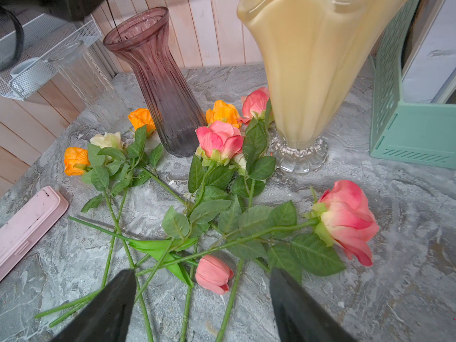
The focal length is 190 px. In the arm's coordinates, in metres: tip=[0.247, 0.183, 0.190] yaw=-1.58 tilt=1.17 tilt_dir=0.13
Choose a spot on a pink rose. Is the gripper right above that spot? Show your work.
Pink rose: pixel (219, 138)
Going straight down, the gripper lands at: (250, 313)
Gap right in the image ~ -0.008 m
Gap up in the image ~ 0.193 m
Image right, in the arm's axes = (cos(yaw), sin(yaw)) = (cos(-1.58), sin(-1.58)) = (-0.009, -1.000)
Image up, in the arm's axes = (-sin(yaw), cos(yaw)) = (1.000, -0.009)
Move = gap right * image right + gap up * image up = -0.008 * (-0.009, -1.000) + 0.193 * (1.000, -0.009) = (0.193, 0.006) m
Goal = tip + move = (0.247, 0.183) + (0.193, 0.006) = (0.440, 0.189) m
Length of the move = sqrt(0.193**2 + 0.006**2) = 0.193 m
Lined up (within 0.02 m)? 0.193 >= 0.02, so no
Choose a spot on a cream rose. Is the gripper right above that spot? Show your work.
Cream rose: pixel (106, 139)
Going straight down, the gripper lands at: (250, 313)
Gap right in the image ~ -0.281 m
Gap up in the image ~ 0.309 m
Image right, in the arm's axes = (cos(yaw), sin(yaw)) = (cos(-1.58), sin(-1.58)) = (-0.009, -1.000)
Image up, in the arm's axes = (-sin(yaw), cos(yaw)) = (1.000, -0.009)
Move = gap right * image right + gap up * image up = -0.281 * (-0.009, -1.000) + 0.309 * (1.000, -0.009) = (0.312, 0.278) m
Goal = tip + move = (0.247, 0.183) + (0.312, 0.278) = (0.559, 0.461) m
Length of the move = sqrt(0.312**2 + 0.278**2) = 0.418 m
Lined up (within 0.02 m)? 0.418 >= 0.02, so no
